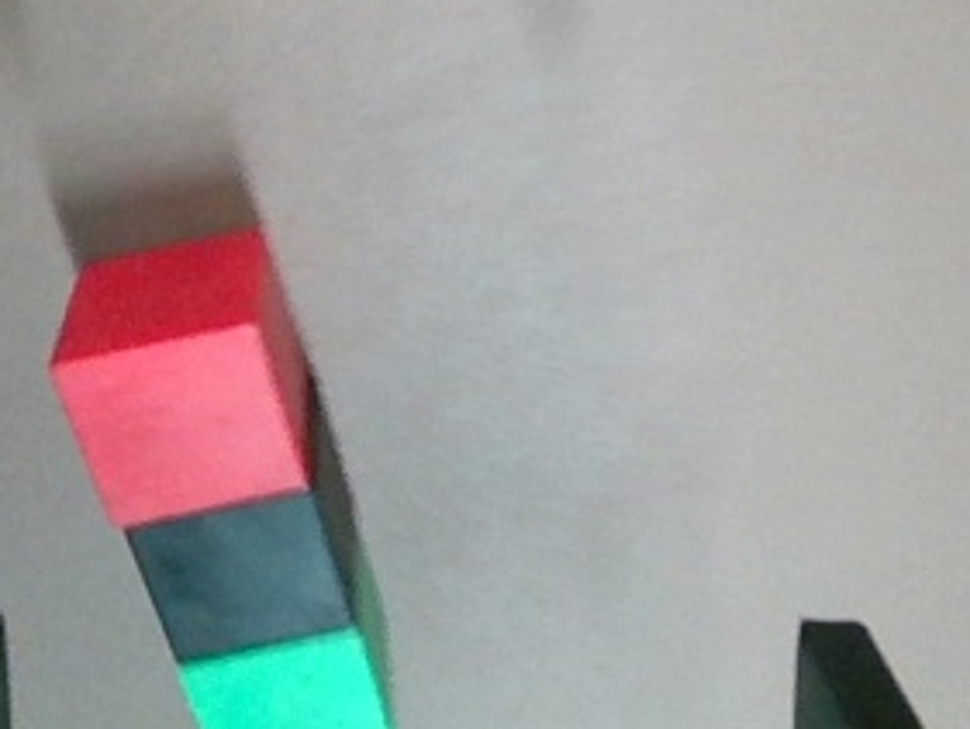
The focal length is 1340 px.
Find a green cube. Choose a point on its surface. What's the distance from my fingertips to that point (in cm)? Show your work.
Where the fingertips would meet: at (406, 704), depth ≈ 16.4 cm
Green cube: at (291, 709), depth ≈ 23.2 cm
Forward = object depth - fingertip depth = 23.2 - 16.4 = 6.8 cm
Right of the fingertips ≈ -2.4 cm
Down from the fingertips ≈ 2.7 cm
Distance = √(forward² + right² + down²) = √(6.8² + (-2.4)² + 2.7²) = 7.7 cm
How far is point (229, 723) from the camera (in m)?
0.23
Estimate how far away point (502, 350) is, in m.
0.25
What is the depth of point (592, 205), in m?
0.24
